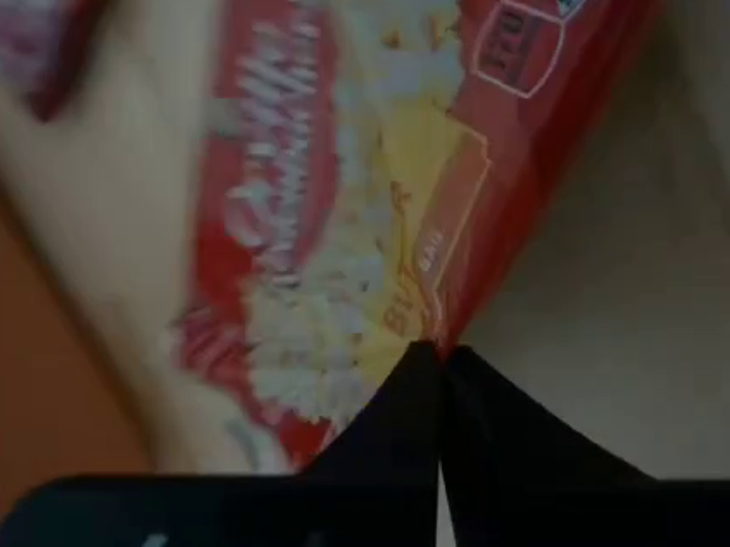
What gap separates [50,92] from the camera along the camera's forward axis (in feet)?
0.660

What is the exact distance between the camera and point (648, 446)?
0.117m

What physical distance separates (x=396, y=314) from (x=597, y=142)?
0.187 feet

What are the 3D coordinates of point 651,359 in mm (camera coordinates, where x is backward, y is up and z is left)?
(-112, -18, -59)

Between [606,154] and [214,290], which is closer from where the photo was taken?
[606,154]

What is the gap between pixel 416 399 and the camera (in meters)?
0.079

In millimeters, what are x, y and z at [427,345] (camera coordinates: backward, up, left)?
(-102, -13, -12)

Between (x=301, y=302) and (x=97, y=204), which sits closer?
(x=301, y=302)

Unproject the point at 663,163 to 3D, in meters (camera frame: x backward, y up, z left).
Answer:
(-0.101, 0.021, -0.056)

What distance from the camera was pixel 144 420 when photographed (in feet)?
0.759

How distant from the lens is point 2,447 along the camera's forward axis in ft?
0.675

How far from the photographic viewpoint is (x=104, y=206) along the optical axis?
0.207 m

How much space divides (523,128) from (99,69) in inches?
6.09

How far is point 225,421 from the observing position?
0.656 feet

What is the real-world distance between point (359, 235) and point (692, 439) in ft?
0.278

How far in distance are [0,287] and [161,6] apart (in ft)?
0.480

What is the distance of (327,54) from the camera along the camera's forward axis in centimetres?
13.1

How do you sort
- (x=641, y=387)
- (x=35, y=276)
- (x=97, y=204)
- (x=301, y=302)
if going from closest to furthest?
(x=641, y=387)
(x=301, y=302)
(x=97, y=204)
(x=35, y=276)

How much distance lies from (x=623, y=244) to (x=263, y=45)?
0.323ft

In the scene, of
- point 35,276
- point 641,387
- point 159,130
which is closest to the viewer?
point 641,387

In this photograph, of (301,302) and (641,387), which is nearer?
(641,387)

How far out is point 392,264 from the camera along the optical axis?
0.128 m

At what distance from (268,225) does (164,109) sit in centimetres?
5.7
